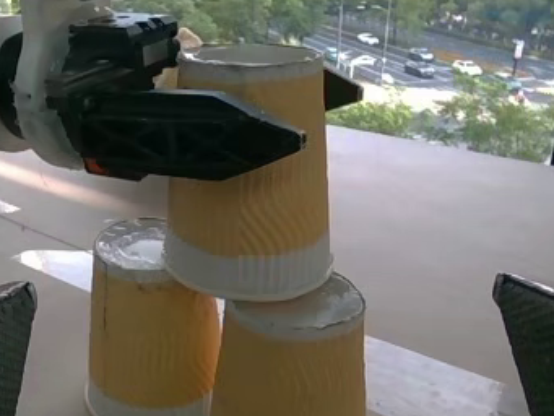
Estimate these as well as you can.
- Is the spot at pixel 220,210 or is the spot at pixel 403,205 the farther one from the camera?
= spot at pixel 403,205
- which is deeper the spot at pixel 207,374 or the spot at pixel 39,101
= spot at pixel 207,374
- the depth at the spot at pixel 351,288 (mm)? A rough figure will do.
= 252
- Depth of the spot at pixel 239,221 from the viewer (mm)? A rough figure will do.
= 226
